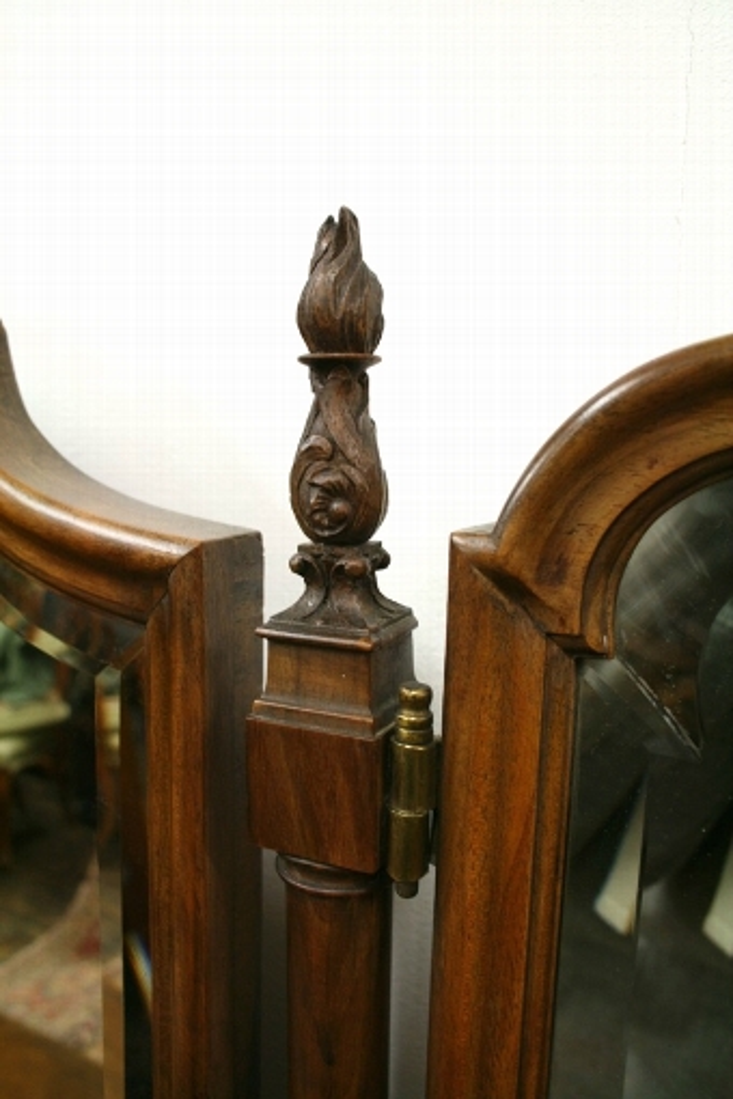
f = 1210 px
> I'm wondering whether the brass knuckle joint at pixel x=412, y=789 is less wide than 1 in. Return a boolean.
True
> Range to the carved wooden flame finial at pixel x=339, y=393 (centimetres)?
Approx. 36.9 cm
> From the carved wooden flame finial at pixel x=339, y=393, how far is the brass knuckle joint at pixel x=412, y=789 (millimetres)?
Approx. 123 mm
